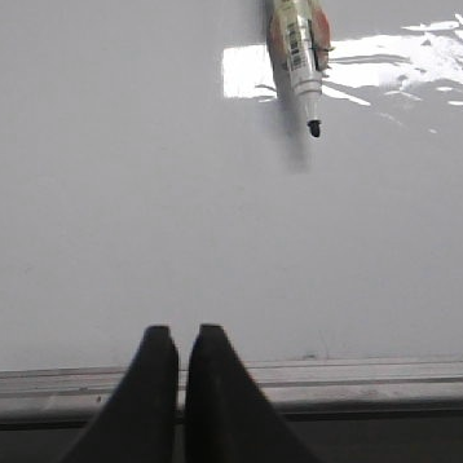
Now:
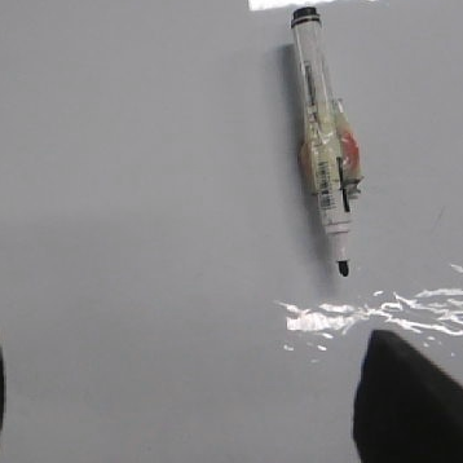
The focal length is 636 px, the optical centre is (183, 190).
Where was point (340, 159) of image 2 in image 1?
[311, 22]
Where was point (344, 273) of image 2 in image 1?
[315, 134]
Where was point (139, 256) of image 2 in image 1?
[97, 130]
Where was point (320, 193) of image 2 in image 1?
[290, 55]
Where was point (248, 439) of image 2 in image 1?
[210, 317]
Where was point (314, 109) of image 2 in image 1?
out of view
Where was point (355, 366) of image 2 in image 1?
[327, 241]
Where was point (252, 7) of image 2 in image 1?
out of view
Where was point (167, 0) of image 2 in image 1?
out of view
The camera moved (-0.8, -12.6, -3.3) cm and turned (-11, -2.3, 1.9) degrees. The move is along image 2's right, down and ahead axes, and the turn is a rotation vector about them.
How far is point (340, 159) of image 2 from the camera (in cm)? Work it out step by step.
Match in image 1: (311, 22)
Lens distortion: small
Corrected for the turn = (311, 22) rotated by (11, 2.3, -1.9) degrees = (340, -125)
Parallax in y = -125 − 159 = -284 px
Pixels from centre = -125 − 190 = -315 px
Depth = (focal length × move down − pixels from centre × move ahead) ÷ parallax = (636 × (-12.6) − (-315) × (-3.3)) ÷ (-284) = (-8013.6 − 1039.5) ÷ (-284) = -9053.1 ÷ (-284) = 31.9 cm
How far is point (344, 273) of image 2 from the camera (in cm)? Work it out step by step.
Match in image 1: (315, 134)
Lens distortion: small
Corrected for the turn = (315, 134) rotated by (11, 2.3, -1.9) degrees = (343, 1)
Parallax in y = 1 − 273 = -272 px
Pixels from centre = 1 − 190 = -189 px
Depth = (focal length × move down − pixels from centre × move ahead) ÷ parallax = (636 × (-12.6) − (-189) × (-3.3)) ÷ (-272) = (-8013.6 − 623.7) ÷ (-272) = -8637.3 ÷ (-272) = 31.8 cm
